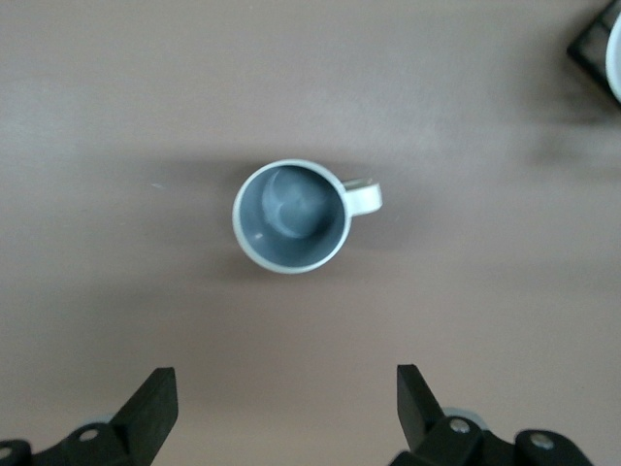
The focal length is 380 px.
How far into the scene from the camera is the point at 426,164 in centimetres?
34.1

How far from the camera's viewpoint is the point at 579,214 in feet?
1.134

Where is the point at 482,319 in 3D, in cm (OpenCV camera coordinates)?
(17.0, 8.5, 37.4)

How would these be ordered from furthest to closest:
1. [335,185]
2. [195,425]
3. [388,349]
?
1. [195,425]
2. [388,349]
3. [335,185]

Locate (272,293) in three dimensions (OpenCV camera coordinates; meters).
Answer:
(-0.041, 0.059, 0.377)

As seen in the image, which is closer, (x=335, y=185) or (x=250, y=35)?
(x=335, y=185)

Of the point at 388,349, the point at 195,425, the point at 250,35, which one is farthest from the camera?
the point at 195,425

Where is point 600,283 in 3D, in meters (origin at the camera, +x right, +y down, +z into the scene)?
(0.279, 0.048, 0.361)

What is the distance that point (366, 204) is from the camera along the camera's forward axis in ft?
0.884

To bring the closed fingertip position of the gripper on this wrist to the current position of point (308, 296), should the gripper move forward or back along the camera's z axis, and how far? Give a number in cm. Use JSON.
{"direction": "forward", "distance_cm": 21.2}

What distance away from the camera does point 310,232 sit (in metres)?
0.356

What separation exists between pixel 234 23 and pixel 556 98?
0.287m

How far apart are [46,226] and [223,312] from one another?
19.5 centimetres

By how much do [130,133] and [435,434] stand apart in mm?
350

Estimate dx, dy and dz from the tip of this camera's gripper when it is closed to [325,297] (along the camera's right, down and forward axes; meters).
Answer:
(0.023, 0.003, 0.212)

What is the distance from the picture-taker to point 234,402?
408mm

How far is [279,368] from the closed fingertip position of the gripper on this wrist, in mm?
247

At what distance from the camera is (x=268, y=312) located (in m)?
0.381

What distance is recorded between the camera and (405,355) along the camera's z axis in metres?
0.386

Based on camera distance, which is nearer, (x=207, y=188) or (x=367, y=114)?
(x=367, y=114)

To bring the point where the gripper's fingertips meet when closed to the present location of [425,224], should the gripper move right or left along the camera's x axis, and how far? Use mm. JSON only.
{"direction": "right", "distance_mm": 117}

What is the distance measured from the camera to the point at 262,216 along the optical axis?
1.129ft

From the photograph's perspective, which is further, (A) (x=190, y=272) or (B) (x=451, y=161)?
(A) (x=190, y=272)

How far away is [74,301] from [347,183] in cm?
30.7

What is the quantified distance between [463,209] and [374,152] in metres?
0.099

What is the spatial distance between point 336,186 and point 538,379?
0.310 metres

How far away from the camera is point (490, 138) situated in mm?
334
